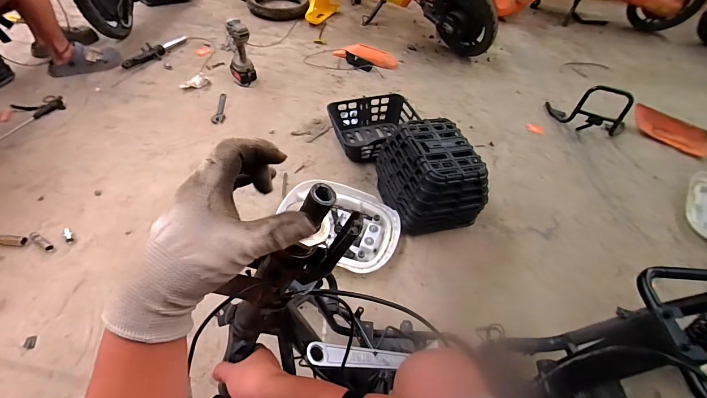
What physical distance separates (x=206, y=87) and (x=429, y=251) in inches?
50.33

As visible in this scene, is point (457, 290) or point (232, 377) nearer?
point (232, 377)

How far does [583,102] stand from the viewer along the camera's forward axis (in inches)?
59.50

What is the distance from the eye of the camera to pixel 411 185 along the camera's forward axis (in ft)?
3.294

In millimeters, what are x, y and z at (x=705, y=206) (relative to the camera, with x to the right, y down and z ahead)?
(1421, 29, 1340)

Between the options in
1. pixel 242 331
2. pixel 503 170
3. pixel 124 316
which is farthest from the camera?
pixel 503 170

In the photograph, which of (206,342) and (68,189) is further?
(68,189)

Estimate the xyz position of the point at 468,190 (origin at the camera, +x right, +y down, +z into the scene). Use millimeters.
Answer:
(344, -26, 991)

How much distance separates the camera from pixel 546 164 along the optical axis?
4.571 ft

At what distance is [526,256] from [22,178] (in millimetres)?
1754

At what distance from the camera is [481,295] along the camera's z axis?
0.961m

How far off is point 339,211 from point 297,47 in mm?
1263

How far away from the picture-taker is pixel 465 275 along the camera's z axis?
1.015m

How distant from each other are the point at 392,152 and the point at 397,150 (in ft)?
0.095

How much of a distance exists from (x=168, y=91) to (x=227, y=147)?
5.148ft

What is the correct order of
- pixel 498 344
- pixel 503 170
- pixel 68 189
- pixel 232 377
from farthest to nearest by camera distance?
pixel 503 170 → pixel 68 189 → pixel 498 344 → pixel 232 377

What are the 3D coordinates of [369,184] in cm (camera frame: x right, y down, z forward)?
(5.8, -5.4, 123.1)

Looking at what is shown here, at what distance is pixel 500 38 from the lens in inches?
94.21

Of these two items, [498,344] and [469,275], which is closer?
[498,344]

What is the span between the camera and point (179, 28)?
2.024 metres

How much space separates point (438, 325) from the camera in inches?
35.51

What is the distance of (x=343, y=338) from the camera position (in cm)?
83.6

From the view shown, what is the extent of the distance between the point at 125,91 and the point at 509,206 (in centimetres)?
176.1
